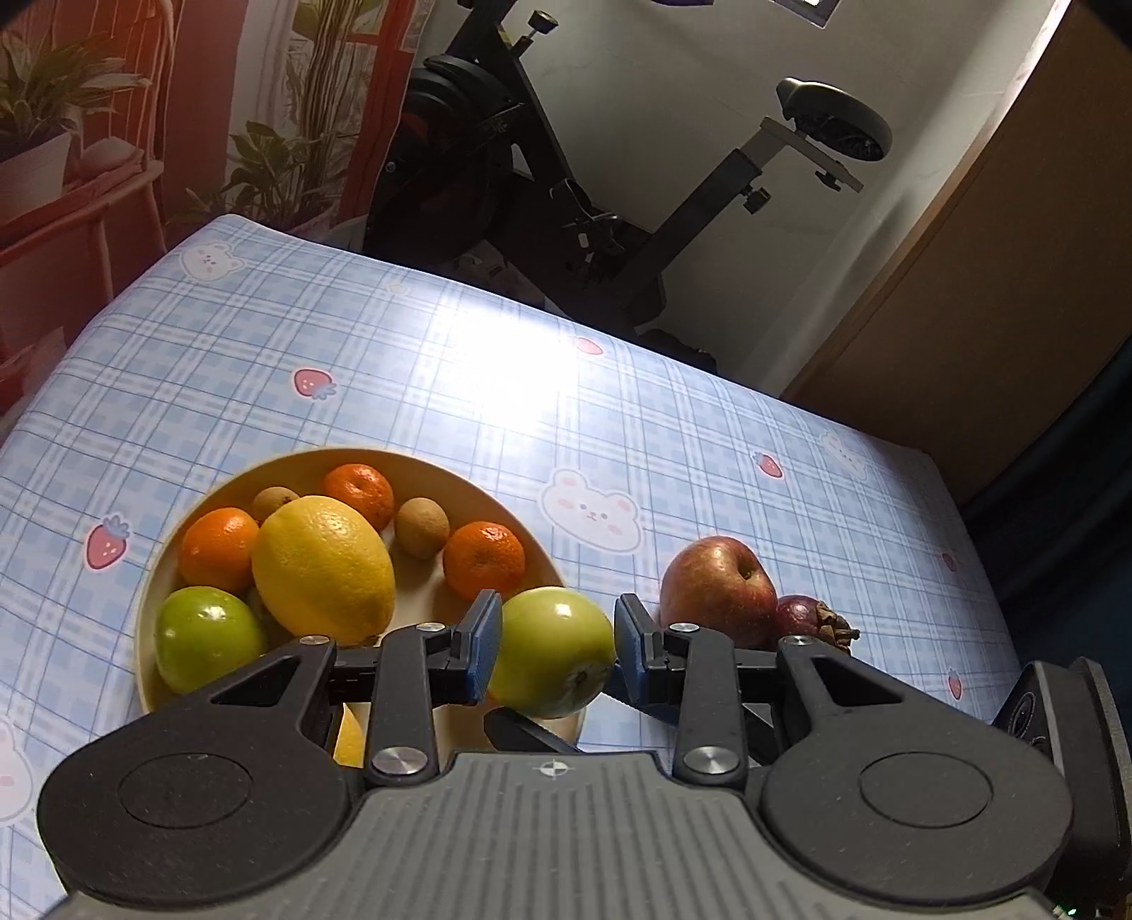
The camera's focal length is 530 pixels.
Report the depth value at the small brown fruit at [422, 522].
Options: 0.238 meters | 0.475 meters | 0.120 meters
0.238 meters
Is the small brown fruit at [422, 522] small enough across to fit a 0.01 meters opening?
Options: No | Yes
No
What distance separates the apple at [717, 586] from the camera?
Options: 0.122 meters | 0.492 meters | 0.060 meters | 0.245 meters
0.245 meters
